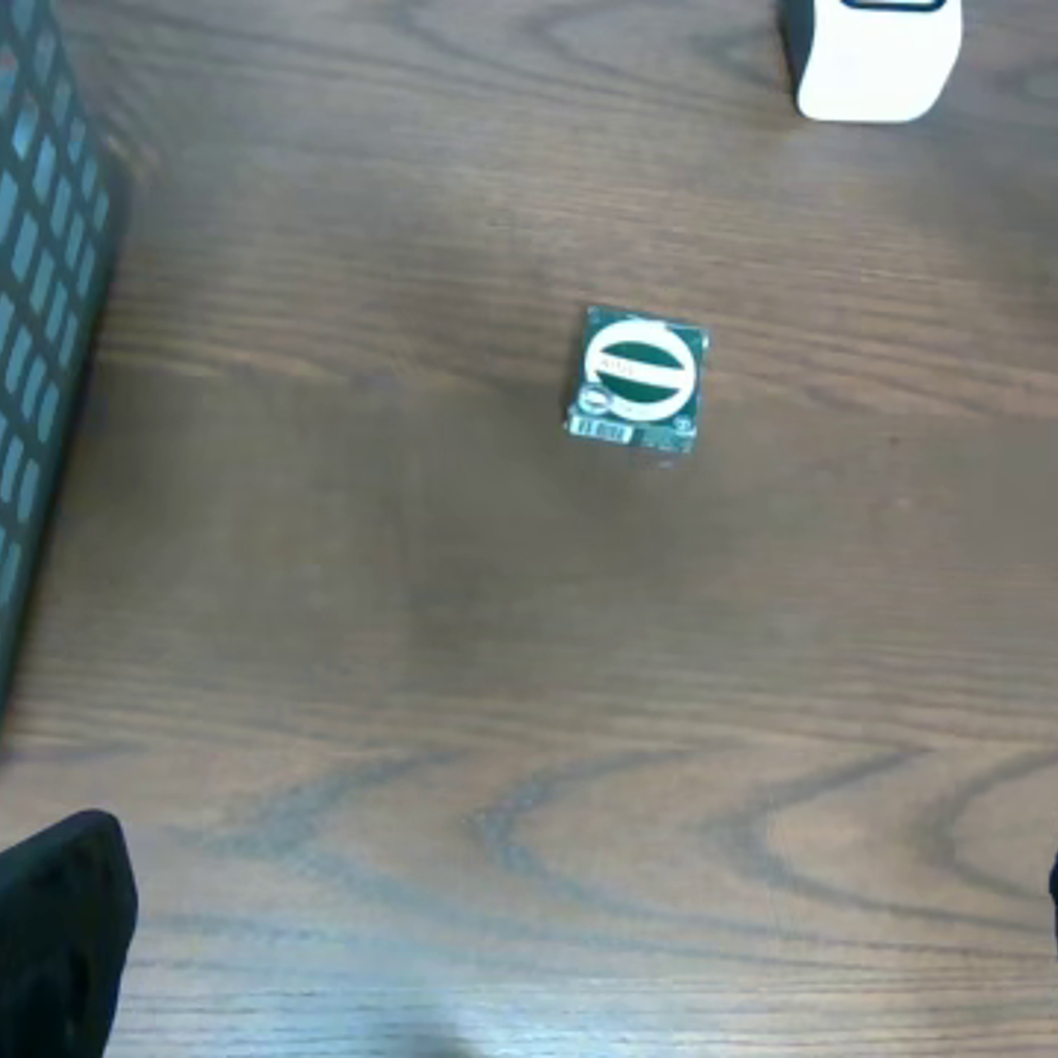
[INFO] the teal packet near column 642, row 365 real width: 6.2 cm
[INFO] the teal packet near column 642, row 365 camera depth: 48.3 cm
